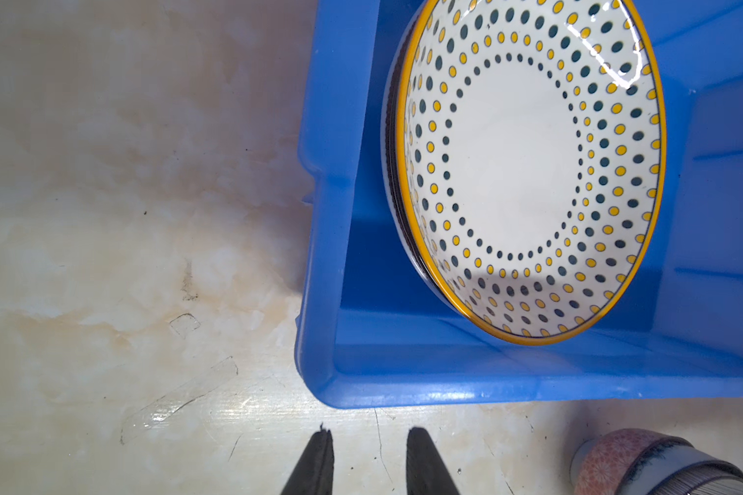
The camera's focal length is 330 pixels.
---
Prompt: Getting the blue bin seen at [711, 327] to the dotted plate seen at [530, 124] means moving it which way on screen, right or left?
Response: left

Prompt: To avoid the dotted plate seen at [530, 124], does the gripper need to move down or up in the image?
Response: down

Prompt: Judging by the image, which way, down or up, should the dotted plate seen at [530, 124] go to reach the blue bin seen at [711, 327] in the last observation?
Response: down

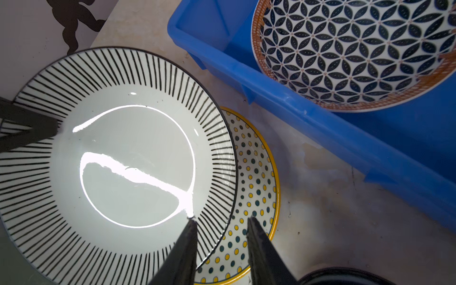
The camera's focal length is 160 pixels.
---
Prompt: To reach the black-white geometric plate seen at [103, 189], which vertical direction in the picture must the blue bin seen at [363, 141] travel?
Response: down

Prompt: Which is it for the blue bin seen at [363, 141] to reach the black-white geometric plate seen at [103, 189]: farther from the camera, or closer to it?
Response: farther

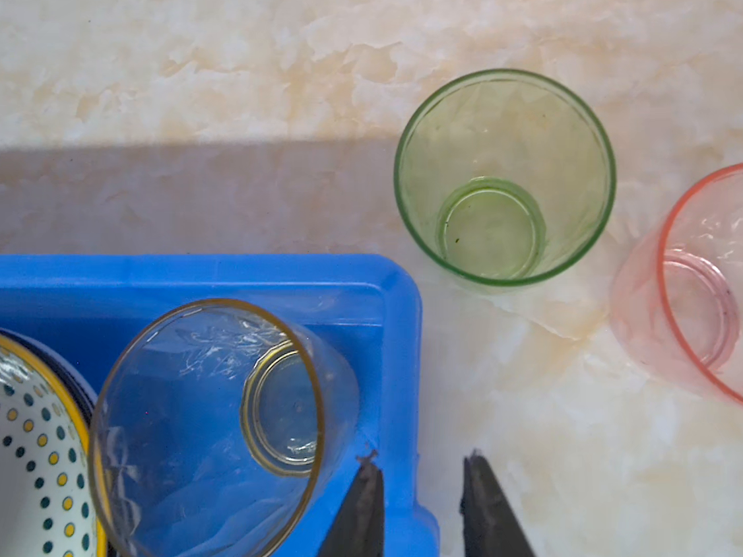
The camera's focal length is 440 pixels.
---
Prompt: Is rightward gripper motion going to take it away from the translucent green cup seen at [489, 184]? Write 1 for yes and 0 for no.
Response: 0

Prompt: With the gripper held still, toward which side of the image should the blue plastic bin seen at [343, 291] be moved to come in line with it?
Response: right

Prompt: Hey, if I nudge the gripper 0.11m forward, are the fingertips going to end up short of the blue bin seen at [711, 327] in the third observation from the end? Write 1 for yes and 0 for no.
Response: 1

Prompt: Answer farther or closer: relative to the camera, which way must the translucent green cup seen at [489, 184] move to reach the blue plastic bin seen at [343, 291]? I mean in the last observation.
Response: closer

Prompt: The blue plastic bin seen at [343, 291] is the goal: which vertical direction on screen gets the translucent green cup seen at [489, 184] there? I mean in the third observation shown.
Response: down

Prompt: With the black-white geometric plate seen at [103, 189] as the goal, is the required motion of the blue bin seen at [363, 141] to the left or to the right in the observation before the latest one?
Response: left

